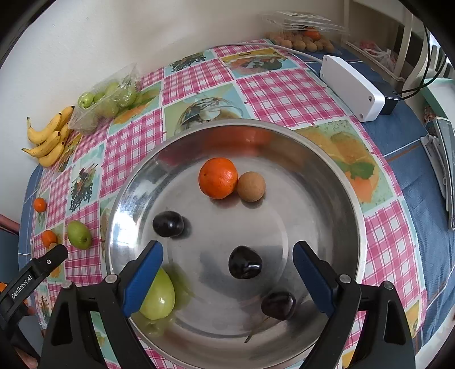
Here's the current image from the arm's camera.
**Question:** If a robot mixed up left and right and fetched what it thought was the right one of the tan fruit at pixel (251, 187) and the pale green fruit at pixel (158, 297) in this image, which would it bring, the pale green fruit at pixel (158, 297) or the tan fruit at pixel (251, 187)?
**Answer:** the pale green fruit

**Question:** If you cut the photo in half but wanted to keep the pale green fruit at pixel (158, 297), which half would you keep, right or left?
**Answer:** left

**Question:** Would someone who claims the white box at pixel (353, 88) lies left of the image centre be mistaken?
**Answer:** yes

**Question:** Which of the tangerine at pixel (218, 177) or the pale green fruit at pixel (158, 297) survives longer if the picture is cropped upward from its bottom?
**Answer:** the tangerine

